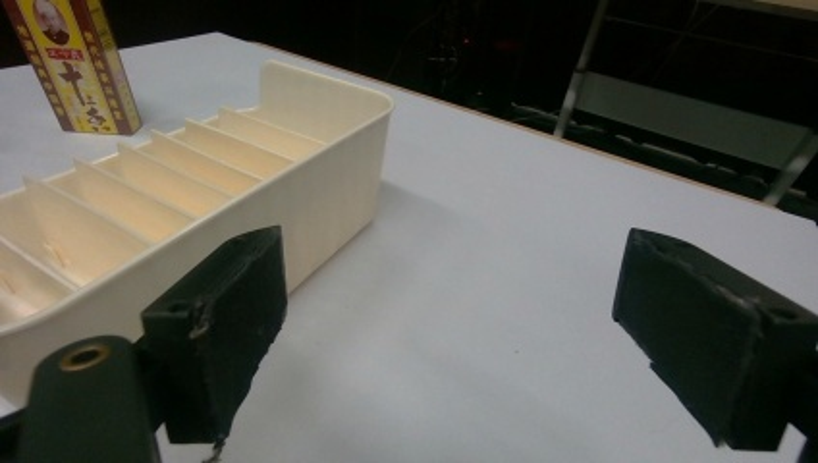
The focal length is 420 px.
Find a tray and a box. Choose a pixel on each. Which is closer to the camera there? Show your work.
Tray: at (328, 184), depth ~ 22.9 cm
Box: at (76, 64), depth ~ 34.1 cm
Compare the depths: 22.9 < 34.1
Closer: tray
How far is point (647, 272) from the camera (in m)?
0.084
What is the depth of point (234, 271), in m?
0.074
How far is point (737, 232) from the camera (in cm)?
36.2
